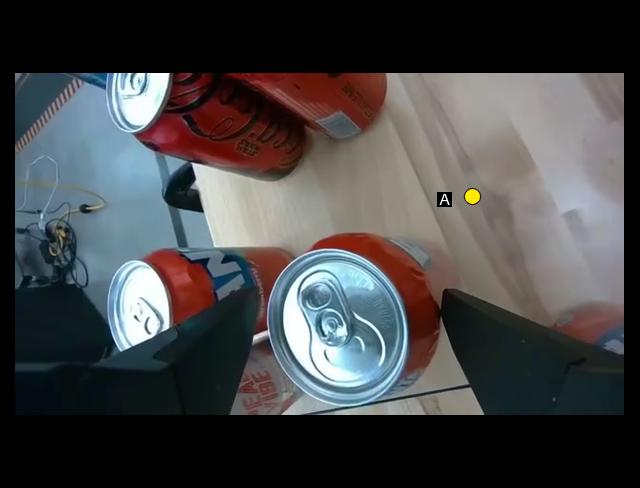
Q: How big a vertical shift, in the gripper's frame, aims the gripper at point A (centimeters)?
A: Looks like 1.1 centimeters up.
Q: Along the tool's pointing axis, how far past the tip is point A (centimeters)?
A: Around 13.8 centimeters to go.
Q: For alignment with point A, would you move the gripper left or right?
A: I'd say right.
